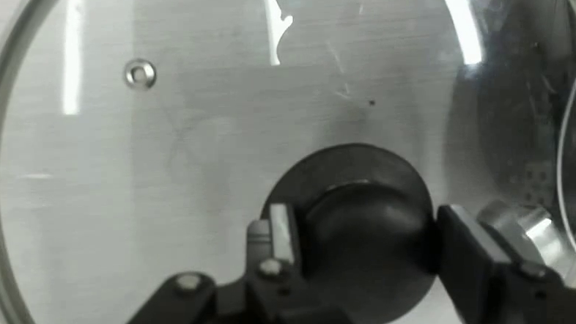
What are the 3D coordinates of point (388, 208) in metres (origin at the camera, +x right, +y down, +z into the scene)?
(0.030, 0.014, 0.161)

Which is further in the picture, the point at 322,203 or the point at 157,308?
the point at 322,203

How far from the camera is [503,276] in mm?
128

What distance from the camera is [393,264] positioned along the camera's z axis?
0.532 feet

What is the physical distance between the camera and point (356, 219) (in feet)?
0.523

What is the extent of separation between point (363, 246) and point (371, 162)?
2.9 centimetres

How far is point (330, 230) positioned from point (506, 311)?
2.11 inches

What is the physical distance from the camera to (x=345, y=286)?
16.2cm

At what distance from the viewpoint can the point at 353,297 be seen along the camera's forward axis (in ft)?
0.536

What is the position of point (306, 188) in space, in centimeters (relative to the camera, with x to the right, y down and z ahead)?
(0.6, 0.9, 17.0)

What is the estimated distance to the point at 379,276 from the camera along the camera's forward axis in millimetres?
163

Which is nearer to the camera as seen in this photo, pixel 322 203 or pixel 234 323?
pixel 234 323

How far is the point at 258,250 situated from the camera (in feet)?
0.469

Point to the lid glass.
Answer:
[236,23]

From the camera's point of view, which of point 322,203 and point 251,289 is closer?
point 251,289

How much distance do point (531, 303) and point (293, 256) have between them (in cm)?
5.4

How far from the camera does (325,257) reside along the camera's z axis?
160 millimetres
